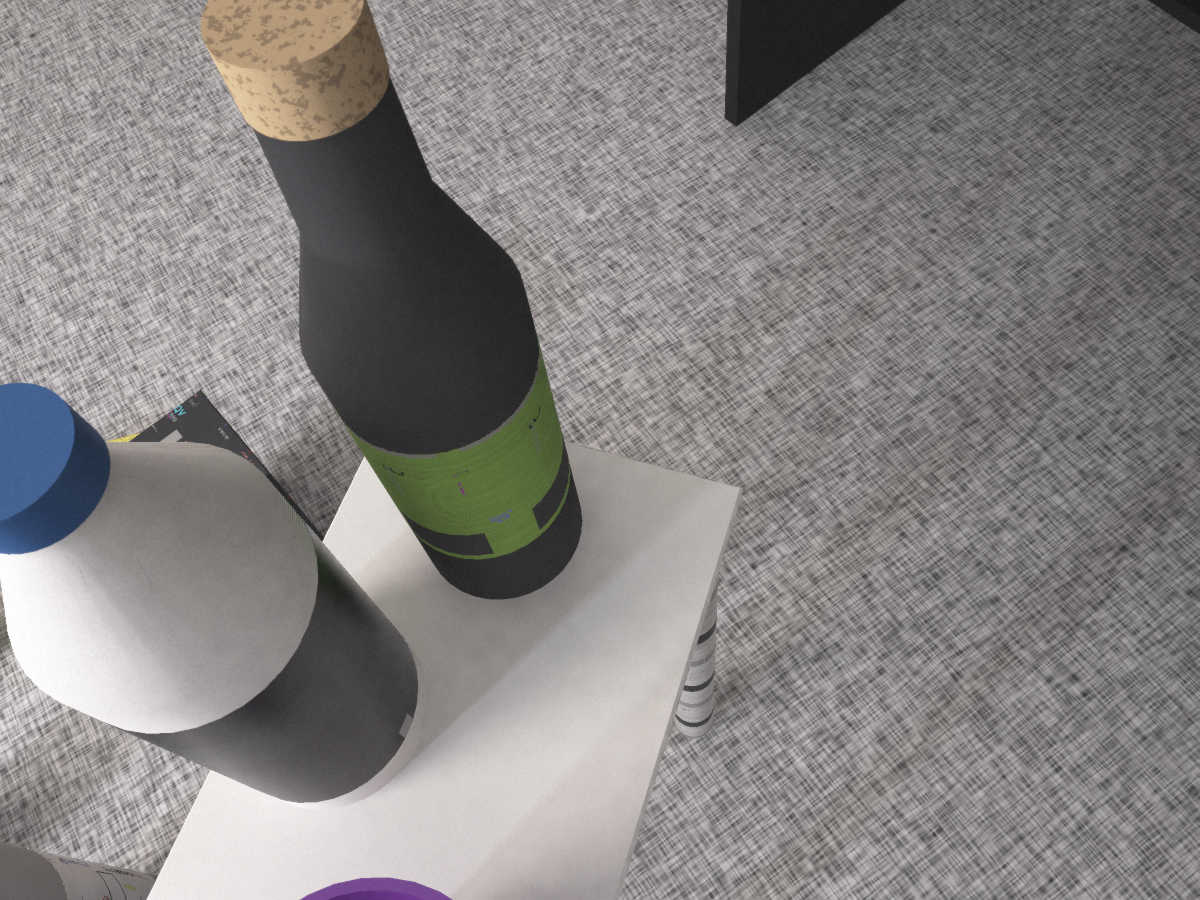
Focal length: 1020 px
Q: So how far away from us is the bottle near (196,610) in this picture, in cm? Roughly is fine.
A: 22 cm.
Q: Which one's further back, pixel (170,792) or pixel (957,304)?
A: Pixel (957,304).
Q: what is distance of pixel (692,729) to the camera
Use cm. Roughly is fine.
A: 61 cm.
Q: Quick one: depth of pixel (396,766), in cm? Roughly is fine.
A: 34 cm.
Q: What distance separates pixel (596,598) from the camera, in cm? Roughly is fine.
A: 37 cm.
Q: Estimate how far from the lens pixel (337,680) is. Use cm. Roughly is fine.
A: 27 cm.
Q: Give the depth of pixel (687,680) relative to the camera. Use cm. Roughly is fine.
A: 51 cm.
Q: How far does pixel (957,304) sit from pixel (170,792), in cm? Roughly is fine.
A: 64 cm.
